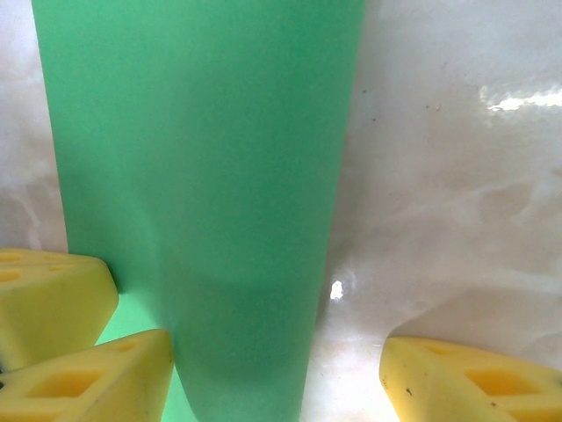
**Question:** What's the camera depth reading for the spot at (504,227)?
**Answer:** Around 0.070 metres.

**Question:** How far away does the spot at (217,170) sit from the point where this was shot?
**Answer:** Roughly 0.077 metres.

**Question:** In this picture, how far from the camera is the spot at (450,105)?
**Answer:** Maybe 0.066 metres.

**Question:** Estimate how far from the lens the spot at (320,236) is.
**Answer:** It's about 0.080 metres away.

